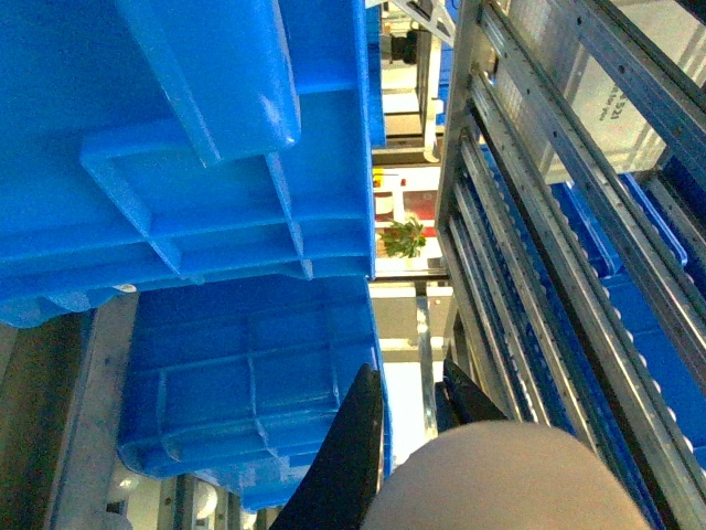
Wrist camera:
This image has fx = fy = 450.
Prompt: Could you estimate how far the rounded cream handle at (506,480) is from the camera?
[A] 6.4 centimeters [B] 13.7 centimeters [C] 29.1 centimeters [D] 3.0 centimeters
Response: [A]

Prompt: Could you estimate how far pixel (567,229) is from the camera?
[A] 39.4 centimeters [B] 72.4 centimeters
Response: [B]

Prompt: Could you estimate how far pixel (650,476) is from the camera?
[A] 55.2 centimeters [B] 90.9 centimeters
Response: [A]

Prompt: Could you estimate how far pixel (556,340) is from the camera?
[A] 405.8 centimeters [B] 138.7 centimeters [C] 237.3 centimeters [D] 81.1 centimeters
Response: [D]

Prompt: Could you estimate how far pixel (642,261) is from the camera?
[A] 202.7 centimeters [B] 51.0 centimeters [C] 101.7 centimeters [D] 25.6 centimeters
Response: [B]

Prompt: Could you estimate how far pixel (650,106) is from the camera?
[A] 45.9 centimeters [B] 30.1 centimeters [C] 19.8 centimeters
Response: [A]

